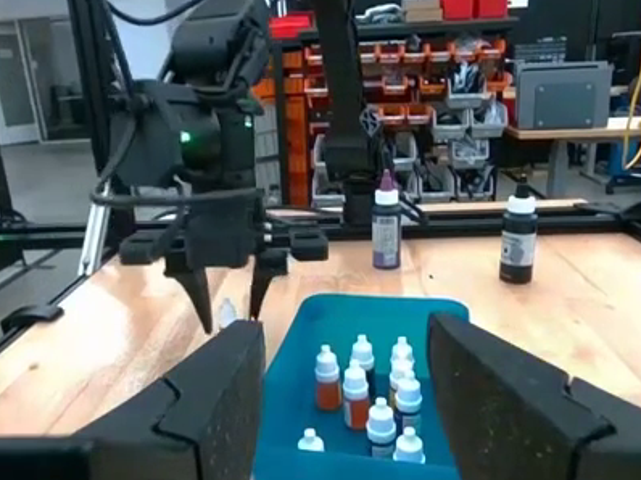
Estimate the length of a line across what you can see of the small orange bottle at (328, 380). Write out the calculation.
Physical size ≈ 4.8 cm
Endpoints: (328, 345), (328, 409)
Size in pixels = 409 − 345 = 64 px
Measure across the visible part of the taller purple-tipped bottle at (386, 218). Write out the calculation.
Physical size ≈ 12.7 cm
Endpoints: (386, 169), (386, 268)
Size in pixels = 268 − 169 = 99 px
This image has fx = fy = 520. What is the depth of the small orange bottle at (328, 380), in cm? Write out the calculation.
Depth = focal length × physical size ÷ size in pixels = 520 × 4.8 ÷ 64 = 39.0 cm
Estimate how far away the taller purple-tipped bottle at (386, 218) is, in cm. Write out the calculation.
Depth = focal length × physical size ÷ size in pixels = 520 × 12.7 ÷ 99 = 66.7 cm
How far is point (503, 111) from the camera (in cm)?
258.6
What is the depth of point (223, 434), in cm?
6.8
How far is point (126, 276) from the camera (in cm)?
70.7
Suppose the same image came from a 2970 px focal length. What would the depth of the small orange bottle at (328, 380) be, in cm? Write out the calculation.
Depth = focal length × physical size ÷ size in pixels = 2970 × 4.8 ÷ 64 = 222.8 cm
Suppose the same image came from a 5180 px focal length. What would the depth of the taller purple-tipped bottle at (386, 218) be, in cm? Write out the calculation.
Depth = focal length × physical size ÷ size in pixels = 5180 × 12.7 ÷ 99 = 664.5 cm
